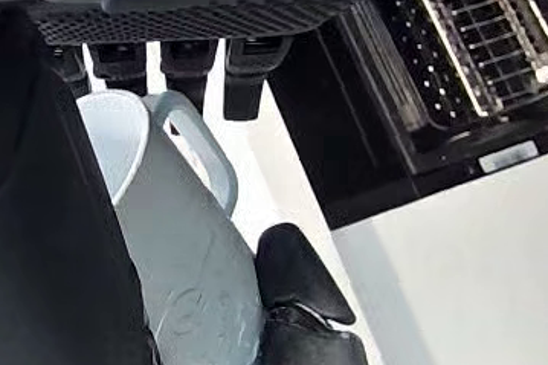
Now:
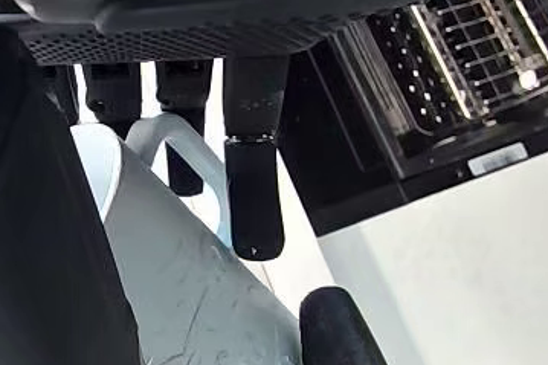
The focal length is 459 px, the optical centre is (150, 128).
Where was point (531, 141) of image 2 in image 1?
[542, 139]
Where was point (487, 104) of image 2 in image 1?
[501, 101]
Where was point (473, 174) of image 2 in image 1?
[485, 171]
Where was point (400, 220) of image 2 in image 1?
[411, 216]
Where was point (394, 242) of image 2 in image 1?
[404, 237]
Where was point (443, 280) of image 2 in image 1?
[452, 274]
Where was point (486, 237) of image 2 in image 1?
[494, 233]
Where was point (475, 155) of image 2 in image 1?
[486, 152]
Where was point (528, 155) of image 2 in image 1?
[539, 153]
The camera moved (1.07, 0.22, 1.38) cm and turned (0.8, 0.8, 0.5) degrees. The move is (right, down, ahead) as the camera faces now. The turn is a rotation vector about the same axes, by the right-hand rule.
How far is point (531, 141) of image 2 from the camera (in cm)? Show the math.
In image 1: (542, 139)
Lens distortion: small
Corrected for the turn = (542, 139) rotated by (-0.8, -0.8, -0.5) degrees = (531, 142)
Parallax in y = 142 - 141 = 1 px, too small to triangulate
Depth by eye ≈ 43.3 cm
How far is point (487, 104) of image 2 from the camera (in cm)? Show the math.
In image 1: (501, 101)
Lens distortion: small
Corrected for the turn = (501, 101) rotated by (-0.8, -0.8, -0.5) degrees = (490, 105)
Parallax in x = 490 - 487 = 3 px, too small to triangulate
Depth by eye ≈ 44.4 cm
